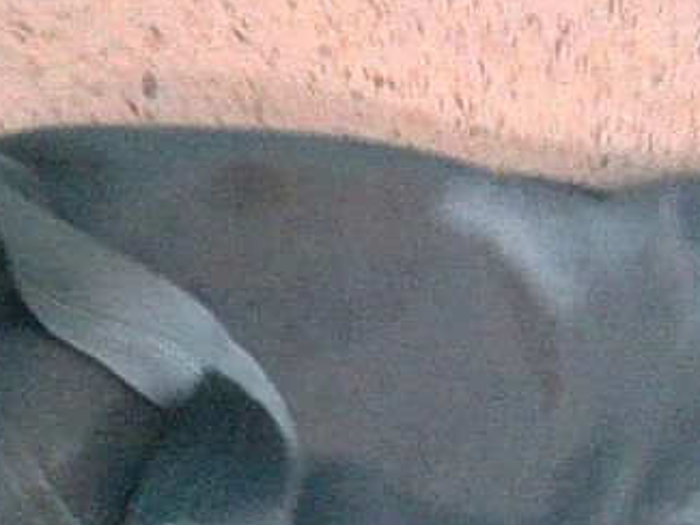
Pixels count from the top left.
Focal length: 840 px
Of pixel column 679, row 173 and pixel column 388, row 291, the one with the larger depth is pixel column 679, row 173.
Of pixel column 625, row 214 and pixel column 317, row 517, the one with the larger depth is pixel column 625, row 214.
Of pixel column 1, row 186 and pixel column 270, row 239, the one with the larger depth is pixel column 270, row 239.
